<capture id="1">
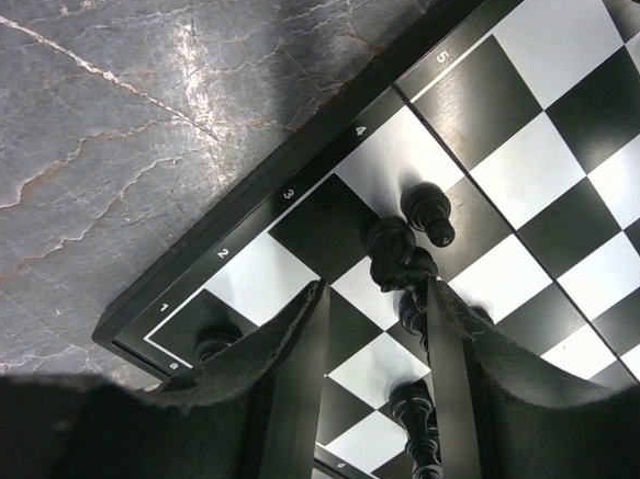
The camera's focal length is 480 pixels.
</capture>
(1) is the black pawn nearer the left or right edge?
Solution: right
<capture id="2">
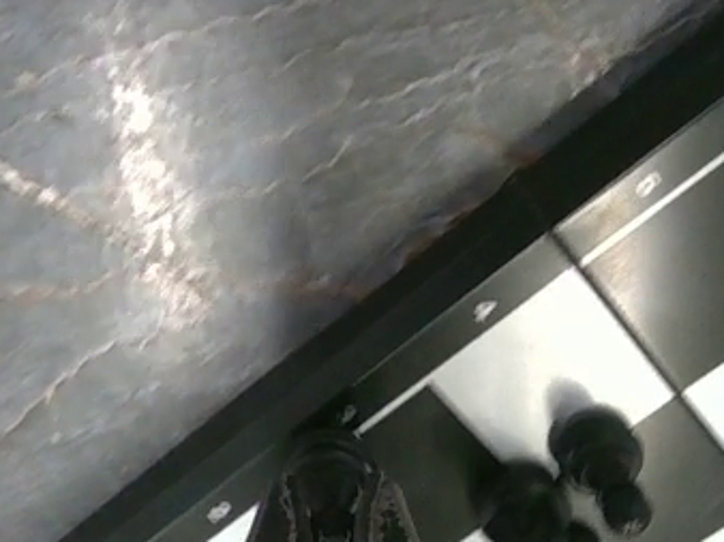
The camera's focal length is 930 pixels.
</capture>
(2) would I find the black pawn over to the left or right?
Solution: right
